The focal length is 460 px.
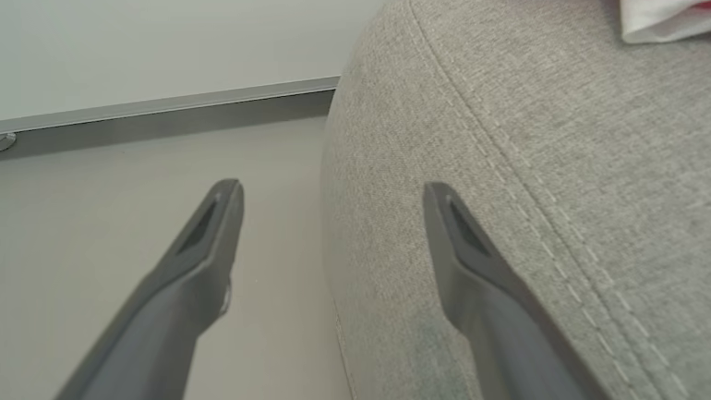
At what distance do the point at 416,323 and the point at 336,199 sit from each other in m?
0.099

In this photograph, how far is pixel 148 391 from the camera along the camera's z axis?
6.3 centimetres

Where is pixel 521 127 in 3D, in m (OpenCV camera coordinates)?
(0.052, -0.023, 0.146)

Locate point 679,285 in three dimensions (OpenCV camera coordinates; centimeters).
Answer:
(7.3, 1.9, 10.9)

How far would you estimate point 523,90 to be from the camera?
0.499 feet

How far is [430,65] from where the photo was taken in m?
0.182

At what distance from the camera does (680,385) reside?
0.101 m

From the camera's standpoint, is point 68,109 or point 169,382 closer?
point 169,382

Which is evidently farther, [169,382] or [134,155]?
[134,155]

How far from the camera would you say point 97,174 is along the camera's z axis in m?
0.555

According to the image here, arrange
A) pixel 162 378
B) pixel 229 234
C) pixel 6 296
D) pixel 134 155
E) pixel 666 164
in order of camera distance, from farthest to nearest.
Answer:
pixel 134 155 → pixel 6 296 → pixel 666 164 → pixel 229 234 → pixel 162 378

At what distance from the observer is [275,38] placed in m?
0.506

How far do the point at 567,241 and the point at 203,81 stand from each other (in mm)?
495

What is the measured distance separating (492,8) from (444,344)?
129 mm

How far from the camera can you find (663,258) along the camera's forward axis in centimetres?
11.3

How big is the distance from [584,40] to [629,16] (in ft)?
0.048

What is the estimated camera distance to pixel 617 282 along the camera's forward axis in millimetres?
115

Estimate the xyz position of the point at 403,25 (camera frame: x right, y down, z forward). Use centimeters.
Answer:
(2.3, -8.1, 20.6)

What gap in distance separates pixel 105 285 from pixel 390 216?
1.324 feet

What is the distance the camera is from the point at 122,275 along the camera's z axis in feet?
1.538

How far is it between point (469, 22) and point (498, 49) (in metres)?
0.023

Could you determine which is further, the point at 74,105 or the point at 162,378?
the point at 74,105

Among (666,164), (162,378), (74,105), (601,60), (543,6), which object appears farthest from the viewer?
(74,105)
